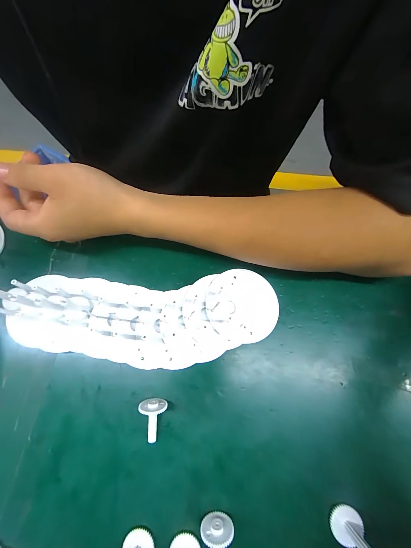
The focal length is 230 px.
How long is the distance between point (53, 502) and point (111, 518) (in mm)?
42

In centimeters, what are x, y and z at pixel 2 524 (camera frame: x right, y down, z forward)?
(-13.6, 16.8, 15.2)

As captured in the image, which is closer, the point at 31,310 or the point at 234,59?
the point at 234,59

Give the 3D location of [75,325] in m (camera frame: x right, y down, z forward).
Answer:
(-0.108, 0.043, 0.188)

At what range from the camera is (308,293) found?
20.0cm

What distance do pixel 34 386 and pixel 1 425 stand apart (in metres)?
0.034

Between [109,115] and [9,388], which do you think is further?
[109,115]

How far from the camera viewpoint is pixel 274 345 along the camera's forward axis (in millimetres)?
184

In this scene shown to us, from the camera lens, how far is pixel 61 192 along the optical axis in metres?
0.170

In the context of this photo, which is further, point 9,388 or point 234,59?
point 9,388

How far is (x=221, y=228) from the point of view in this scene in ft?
0.596

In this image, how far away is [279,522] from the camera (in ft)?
0.478

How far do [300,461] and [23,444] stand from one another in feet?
0.663

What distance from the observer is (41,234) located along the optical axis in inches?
7.19

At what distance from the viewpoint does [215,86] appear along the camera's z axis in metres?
0.175

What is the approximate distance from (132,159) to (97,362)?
0.801 ft

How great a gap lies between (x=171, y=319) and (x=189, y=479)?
0.109 metres

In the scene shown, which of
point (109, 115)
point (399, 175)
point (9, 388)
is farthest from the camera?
point (109, 115)

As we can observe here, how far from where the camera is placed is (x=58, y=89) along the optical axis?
0.211 m

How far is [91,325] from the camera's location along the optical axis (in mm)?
187

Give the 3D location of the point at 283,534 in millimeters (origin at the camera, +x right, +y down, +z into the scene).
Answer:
(49, 164, 144)

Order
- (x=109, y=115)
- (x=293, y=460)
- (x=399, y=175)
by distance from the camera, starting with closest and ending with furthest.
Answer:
(x=399, y=175), (x=293, y=460), (x=109, y=115)

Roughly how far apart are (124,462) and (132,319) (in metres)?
0.099
